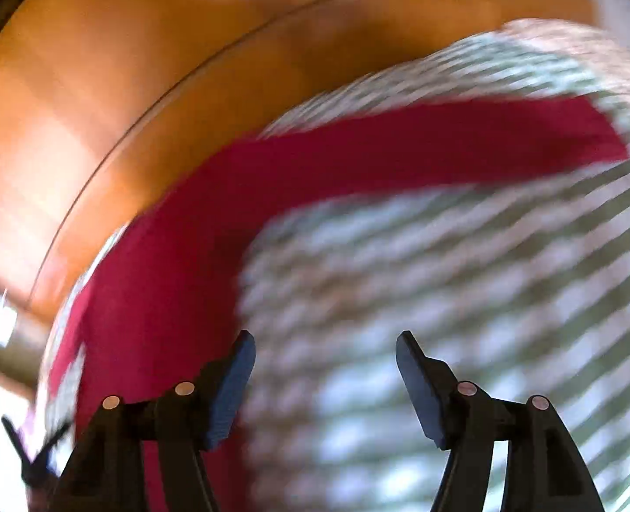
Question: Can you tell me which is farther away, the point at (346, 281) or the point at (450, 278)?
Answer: the point at (346, 281)

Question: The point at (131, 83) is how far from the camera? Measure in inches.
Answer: 12.5in

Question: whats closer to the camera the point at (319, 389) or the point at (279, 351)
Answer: the point at (319, 389)

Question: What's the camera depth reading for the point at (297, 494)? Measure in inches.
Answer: 4.6in

